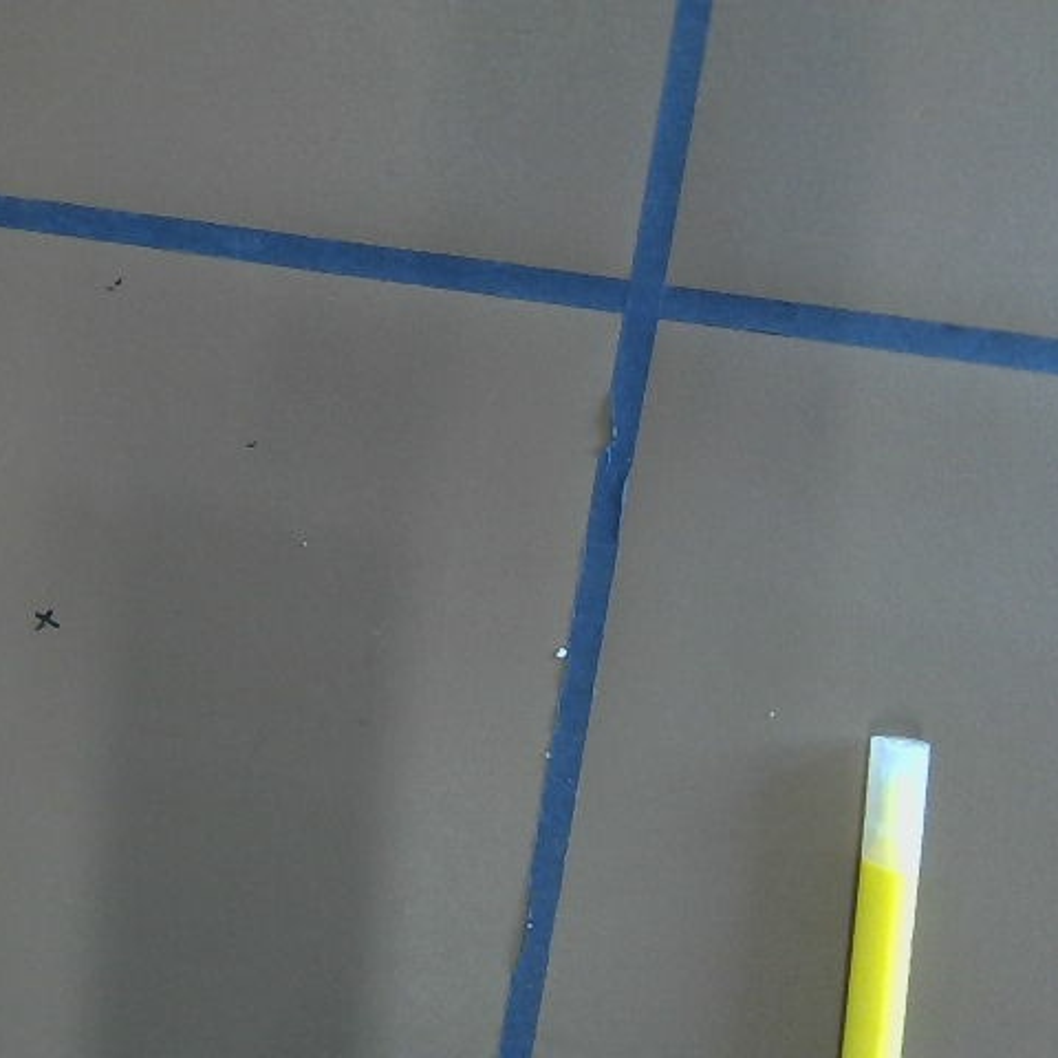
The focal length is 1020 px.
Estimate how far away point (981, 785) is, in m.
0.297
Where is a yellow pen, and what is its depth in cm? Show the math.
Position in the image: (898, 761)
Endpoints: (858, 896), (915, 901)
Span in the image = √((915 - 858)² + (901 - 896)²) = 57 px
Physical span ≈ 1.6 cm
Distance from the camera = focal length · physical span / span in the image = 1020 · 1.6 / 57 = 28.6 cm
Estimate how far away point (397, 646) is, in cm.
31.1
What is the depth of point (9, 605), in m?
0.321
